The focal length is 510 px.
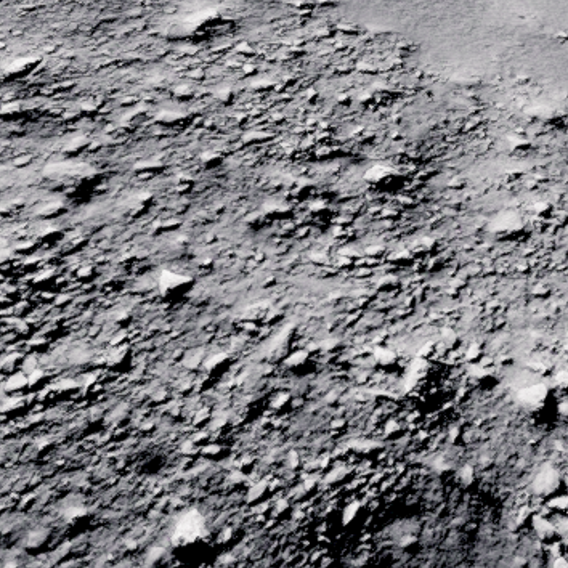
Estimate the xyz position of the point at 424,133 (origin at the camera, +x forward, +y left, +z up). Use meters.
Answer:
(1.47, -0.42, 0.44)

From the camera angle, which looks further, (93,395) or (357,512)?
(93,395)

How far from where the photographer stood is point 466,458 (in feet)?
3.24

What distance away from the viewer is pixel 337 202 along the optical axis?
132 centimetres

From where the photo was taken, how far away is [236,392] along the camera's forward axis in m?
1.05

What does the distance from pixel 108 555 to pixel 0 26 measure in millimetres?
1563

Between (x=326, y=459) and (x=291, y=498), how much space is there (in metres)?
0.09

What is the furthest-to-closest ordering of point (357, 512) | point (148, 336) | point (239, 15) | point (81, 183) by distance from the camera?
point (239, 15) > point (81, 183) > point (148, 336) > point (357, 512)

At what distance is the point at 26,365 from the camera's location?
107 centimetres

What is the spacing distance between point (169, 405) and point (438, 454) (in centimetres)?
54

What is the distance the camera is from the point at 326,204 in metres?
1.31

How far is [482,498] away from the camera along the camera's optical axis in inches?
37.4

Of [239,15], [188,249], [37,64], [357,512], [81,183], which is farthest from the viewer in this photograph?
[239,15]

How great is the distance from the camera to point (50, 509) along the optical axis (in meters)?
0.94

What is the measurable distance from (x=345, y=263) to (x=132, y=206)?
542mm

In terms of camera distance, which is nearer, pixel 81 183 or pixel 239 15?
pixel 81 183

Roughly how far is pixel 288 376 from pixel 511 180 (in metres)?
0.85

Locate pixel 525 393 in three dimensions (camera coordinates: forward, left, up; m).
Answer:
(1.06, -0.52, -0.23)

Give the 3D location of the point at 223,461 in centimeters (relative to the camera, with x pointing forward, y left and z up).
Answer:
(98, 11, -33)

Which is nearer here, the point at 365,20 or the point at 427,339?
the point at 427,339

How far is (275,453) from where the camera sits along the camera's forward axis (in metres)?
0.99

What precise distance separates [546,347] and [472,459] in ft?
1.07

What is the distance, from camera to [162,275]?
1189mm
